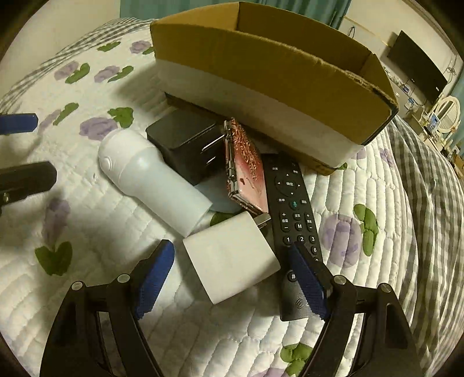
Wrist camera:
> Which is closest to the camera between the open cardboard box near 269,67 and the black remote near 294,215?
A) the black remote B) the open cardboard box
B
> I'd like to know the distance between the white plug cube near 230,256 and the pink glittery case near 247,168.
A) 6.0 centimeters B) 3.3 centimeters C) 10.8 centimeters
A
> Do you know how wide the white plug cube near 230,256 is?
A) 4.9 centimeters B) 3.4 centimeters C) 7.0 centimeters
A
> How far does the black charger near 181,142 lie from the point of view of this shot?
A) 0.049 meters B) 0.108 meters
B
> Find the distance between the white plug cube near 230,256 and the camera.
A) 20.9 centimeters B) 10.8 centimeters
B
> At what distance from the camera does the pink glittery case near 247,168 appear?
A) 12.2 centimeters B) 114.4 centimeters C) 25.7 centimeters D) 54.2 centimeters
A
